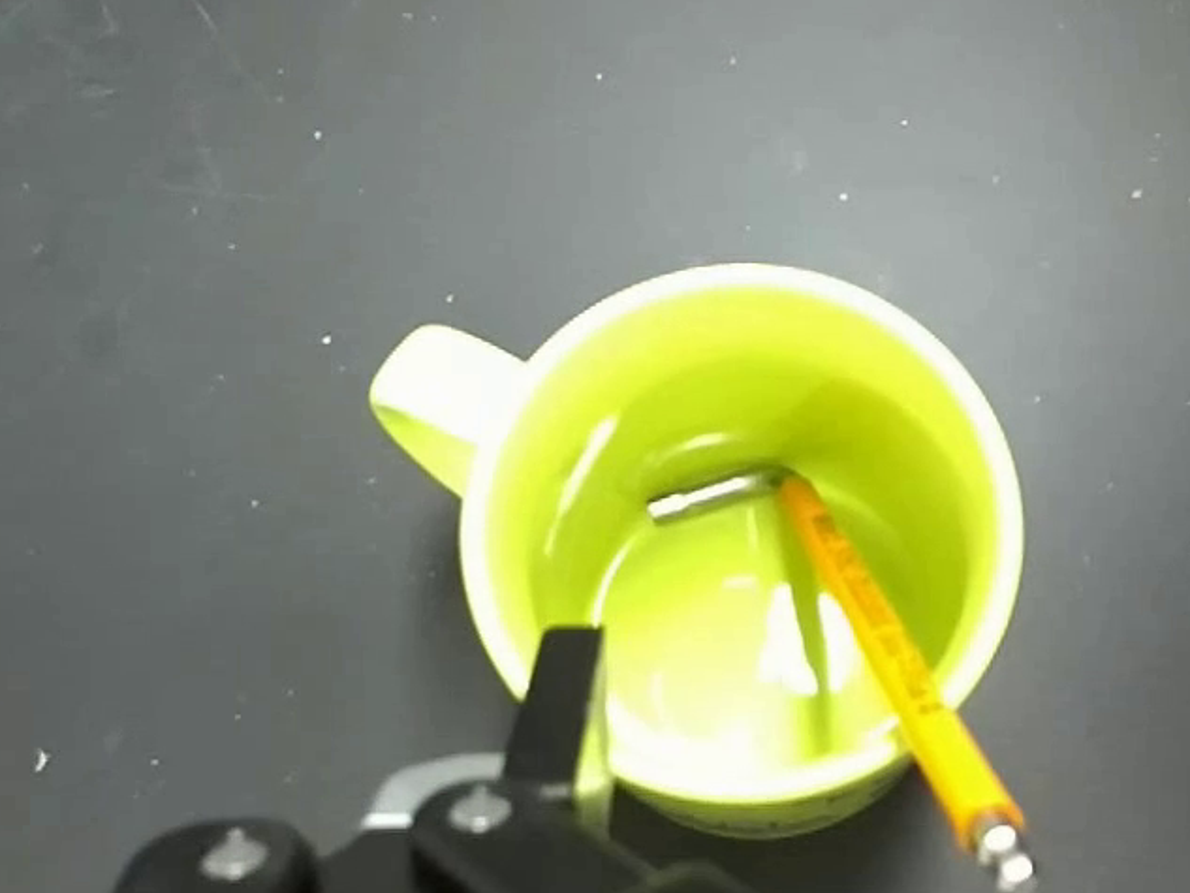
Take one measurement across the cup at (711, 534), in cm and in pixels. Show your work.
True span ≈ 8.4 cm
Edge pixels: (484, 641), (988, 405)
Span in pixels = sqrt((988 - 484)^2 + (641 - 405)^2) = 557 px
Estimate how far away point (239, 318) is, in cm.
33.3
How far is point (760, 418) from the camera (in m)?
0.273
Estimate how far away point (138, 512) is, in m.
0.320
